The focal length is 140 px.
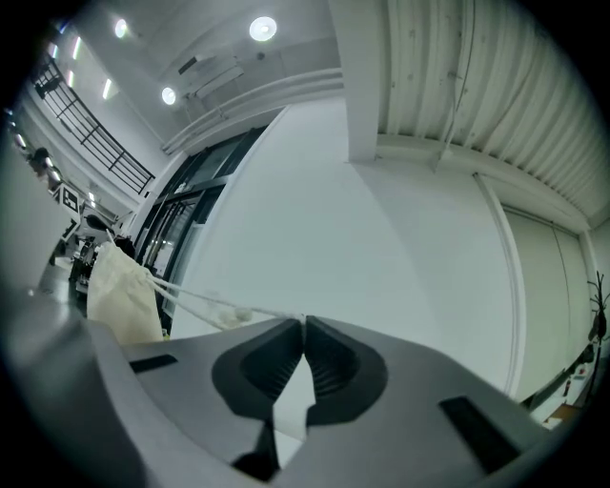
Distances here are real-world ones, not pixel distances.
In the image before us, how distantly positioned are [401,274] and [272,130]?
7.488ft

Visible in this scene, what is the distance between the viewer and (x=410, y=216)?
0.728 m

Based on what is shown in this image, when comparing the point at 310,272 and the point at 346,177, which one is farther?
the point at 346,177

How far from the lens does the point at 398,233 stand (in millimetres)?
705

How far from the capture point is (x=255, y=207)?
1.038 metres

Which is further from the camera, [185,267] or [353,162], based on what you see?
[185,267]

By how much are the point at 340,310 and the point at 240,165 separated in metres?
1.678

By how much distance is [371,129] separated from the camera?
73.8 centimetres

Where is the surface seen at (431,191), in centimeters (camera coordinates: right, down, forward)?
(85.4, -36.8, 76.3)

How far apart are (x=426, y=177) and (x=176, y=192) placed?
3832 millimetres

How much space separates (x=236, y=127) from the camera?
2722mm

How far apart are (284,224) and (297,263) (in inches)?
11.13

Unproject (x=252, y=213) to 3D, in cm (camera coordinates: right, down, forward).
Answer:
(-41.0, -23.9, 102.3)

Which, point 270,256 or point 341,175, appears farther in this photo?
point 341,175

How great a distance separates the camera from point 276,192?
1.052 metres

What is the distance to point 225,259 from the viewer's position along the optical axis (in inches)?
35.78

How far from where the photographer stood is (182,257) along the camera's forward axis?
62.22 inches

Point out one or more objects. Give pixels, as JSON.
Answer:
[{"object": "bag", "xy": [122, 292]}, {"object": "cord", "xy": [201, 295]}]
